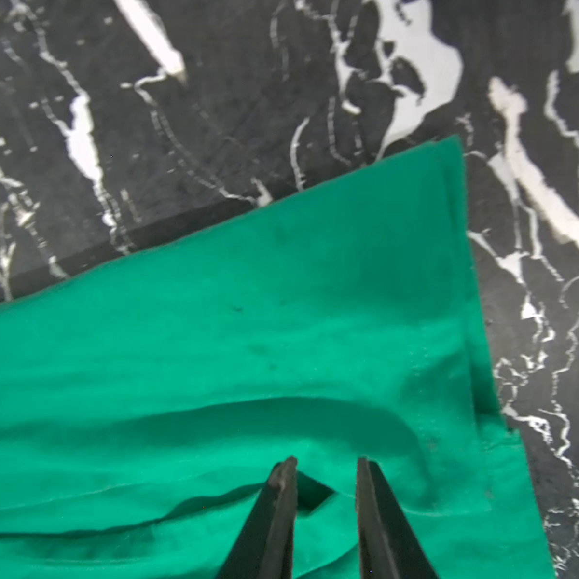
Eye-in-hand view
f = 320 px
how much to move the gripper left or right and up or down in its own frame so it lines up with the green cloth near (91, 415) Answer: 11 centimeters to the left, then 3 centimeters down
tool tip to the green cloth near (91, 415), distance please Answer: 13 centimeters
